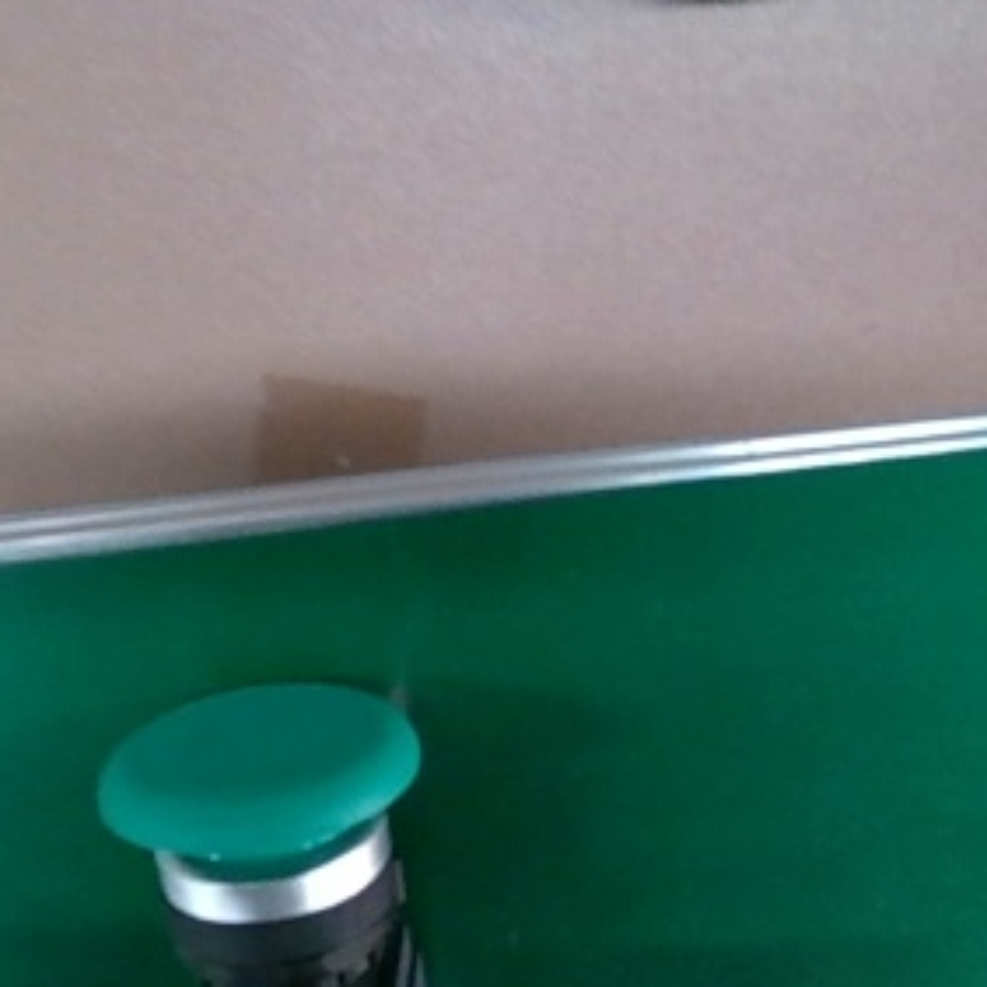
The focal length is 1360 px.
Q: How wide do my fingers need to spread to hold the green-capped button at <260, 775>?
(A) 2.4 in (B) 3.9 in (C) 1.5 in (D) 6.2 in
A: C
